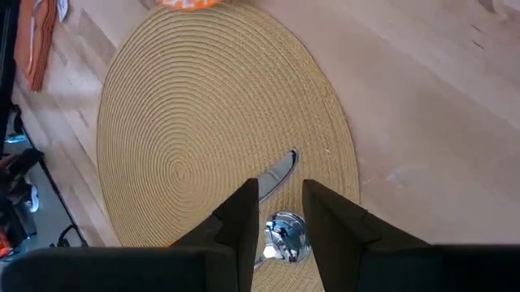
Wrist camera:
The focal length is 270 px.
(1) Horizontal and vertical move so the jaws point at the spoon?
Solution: right 9 mm, then down 81 mm
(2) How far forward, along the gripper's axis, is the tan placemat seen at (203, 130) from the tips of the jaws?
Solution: approx. 161 mm
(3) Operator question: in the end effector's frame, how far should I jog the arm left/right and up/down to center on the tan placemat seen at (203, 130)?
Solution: left 66 mm, then down 22 mm
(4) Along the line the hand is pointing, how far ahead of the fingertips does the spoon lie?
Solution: approx. 73 mm
